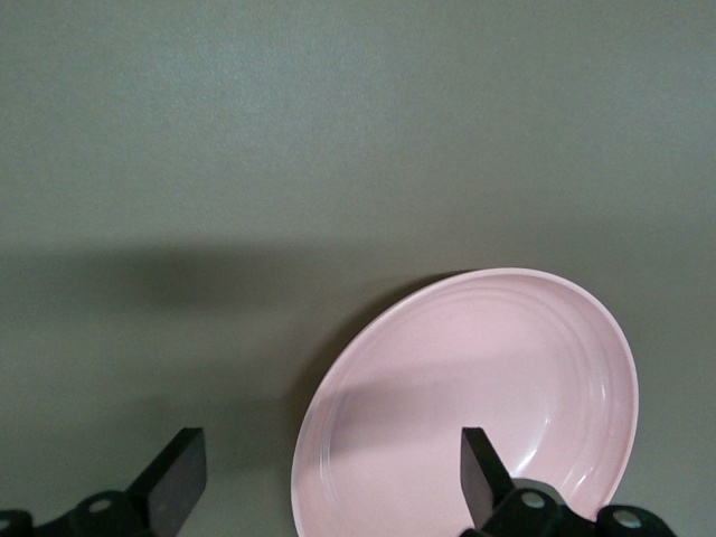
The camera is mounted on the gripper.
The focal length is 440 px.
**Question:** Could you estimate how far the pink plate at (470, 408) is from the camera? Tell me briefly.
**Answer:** Maybe 9.3 inches.

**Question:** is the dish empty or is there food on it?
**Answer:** The dish is empty.

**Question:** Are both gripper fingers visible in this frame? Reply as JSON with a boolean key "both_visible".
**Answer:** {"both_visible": true}

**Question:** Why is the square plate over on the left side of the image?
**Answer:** The plate is actually round, and it's toward the lower right of the image.

